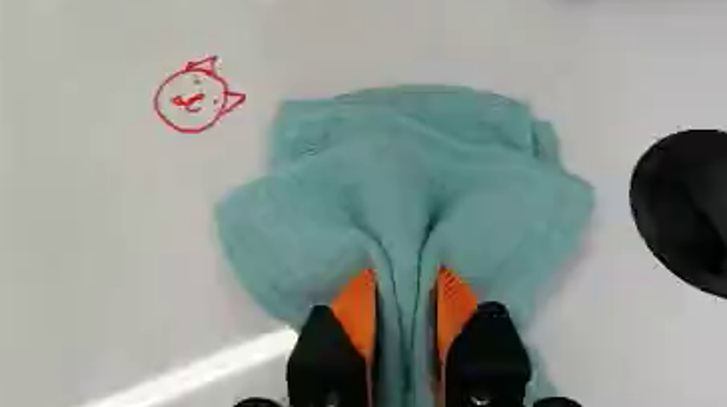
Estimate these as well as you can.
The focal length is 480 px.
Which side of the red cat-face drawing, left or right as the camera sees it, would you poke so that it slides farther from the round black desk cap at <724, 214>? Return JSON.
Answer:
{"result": "right"}
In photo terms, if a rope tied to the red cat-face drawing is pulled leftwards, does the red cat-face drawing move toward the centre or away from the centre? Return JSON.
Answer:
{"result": "away from the centre"}
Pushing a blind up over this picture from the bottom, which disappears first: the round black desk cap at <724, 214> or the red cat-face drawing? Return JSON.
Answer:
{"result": "the round black desk cap"}
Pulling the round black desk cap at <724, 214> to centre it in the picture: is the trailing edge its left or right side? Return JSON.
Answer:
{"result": "right"}
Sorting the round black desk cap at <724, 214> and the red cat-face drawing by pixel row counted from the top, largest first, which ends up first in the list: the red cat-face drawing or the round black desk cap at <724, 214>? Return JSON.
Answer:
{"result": "the round black desk cap"}
